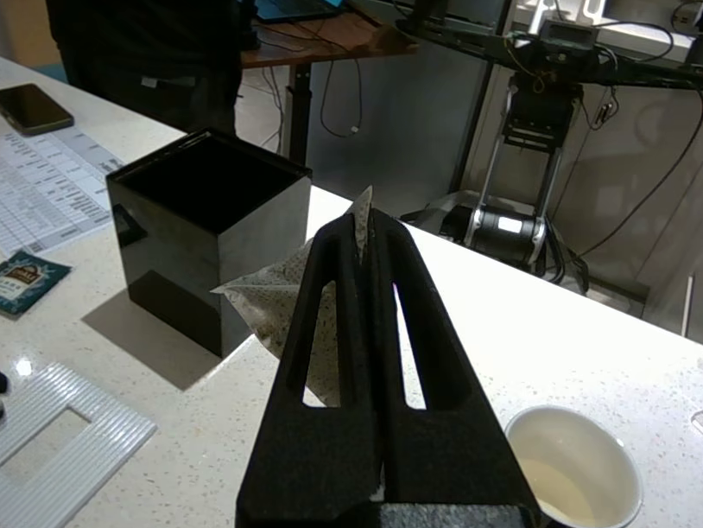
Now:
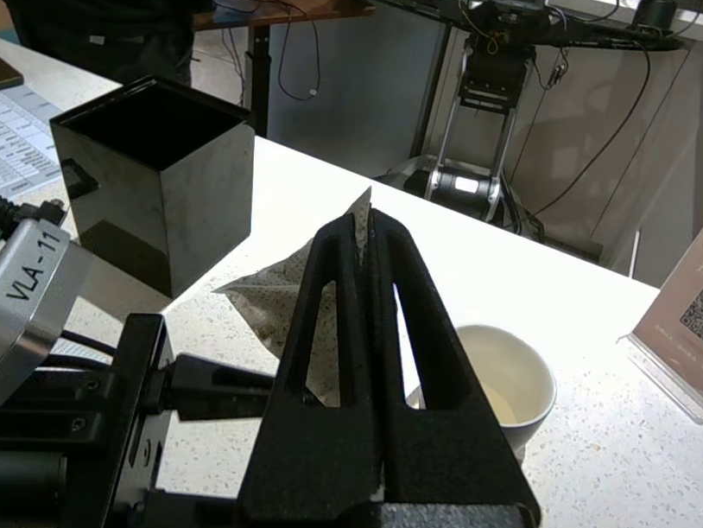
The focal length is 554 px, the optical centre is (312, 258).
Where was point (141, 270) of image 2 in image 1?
[190, 327]
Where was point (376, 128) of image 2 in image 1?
[415, 163]
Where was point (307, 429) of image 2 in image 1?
on the gripper
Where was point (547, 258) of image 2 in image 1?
[611, 320]
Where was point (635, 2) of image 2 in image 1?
[688, 40]
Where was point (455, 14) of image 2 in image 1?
[500, 52]
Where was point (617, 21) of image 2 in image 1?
[670, 60]
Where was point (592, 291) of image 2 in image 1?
[661, 358]
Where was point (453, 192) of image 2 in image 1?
[496, 231]
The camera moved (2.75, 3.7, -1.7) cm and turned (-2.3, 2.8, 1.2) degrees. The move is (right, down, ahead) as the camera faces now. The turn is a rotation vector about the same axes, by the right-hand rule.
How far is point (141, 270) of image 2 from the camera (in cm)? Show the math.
In image 1: (190, 327)
Lens distortion: small
Without the rotation = (190, 327) rotated by (2.3, -2.8, -1.2) degrees = (163, 308)
Disparity in y = 308 − 270 = 38 px
Pixels from centre = 308 − 258 = 50 px
Depth = (focal length × move down − pixels from centre × move ahead) ÷ disparity = (554 × 3.7 − 50 × (-1.7)) ÷ 38 = (2049.8 − (-85)) ÷ 38 = 2134.8 ÷ 38 = 56.2 cm
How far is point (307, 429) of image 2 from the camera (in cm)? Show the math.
In image 1: it moves with the camera, so can't triangulate
Depth by eye ≈ 7.7 cm
